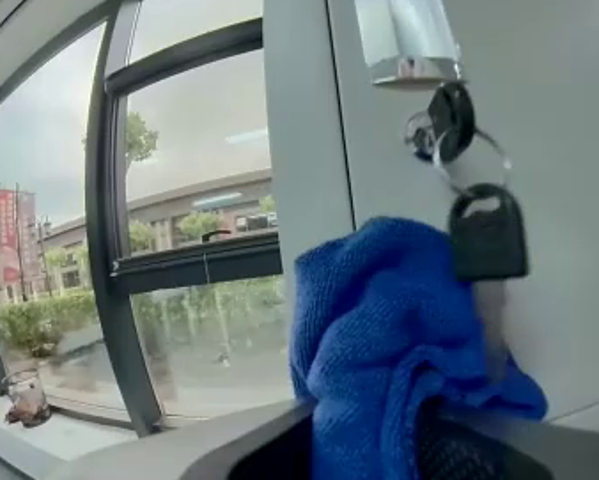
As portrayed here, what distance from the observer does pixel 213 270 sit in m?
0.894

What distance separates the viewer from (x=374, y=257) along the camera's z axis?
0.292ft

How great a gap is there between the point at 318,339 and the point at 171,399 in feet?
4.211

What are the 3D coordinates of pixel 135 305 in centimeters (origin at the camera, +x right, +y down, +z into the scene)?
(-68.3, 25.7, 103.4)

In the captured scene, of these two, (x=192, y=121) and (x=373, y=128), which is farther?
(x=192, y=121)

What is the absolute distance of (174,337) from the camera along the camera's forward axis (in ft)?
3.303

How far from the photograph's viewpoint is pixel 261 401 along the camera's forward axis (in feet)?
3.048

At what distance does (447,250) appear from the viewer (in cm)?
8.7

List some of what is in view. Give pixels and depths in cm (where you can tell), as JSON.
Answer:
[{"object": "shiny handle", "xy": [399, 7]}, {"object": "grey locker door", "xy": [591, 119]}, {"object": "black key fob", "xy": [488, 236]}, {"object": "tall window", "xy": [160, 208]}, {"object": "blue cloth", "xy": [371, 369], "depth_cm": 7.6}]

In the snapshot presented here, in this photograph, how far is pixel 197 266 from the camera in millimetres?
911

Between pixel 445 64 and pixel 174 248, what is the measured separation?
99.4 centimetres

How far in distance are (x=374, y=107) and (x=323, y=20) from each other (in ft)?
0.176

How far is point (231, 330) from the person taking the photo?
942 millimetres

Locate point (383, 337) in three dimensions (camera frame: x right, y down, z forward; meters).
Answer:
(0.026, 0.031, 0.078)

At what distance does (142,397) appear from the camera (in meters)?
0.965

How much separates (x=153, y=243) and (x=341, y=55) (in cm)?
110.6

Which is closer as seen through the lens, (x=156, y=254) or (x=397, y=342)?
(x=397, y=342)

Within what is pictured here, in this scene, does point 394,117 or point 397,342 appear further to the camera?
point 394,117
